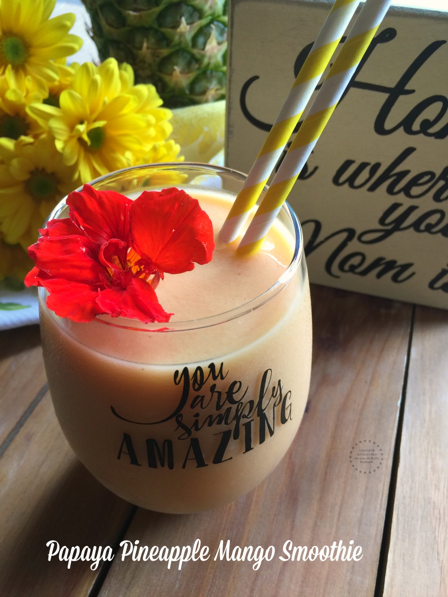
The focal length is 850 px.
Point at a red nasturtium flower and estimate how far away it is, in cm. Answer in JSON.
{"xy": [118, 252], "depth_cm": 23.7}
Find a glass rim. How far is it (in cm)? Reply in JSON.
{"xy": [220, 315], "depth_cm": 22.9}
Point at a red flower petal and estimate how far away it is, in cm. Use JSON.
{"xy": [171, 229], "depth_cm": 23.7}
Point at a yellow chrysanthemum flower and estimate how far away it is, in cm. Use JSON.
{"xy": [105, 120], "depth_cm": 33.6}
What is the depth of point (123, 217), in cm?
24.0
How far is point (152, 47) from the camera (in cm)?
39.3
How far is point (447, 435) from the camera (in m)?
0.312
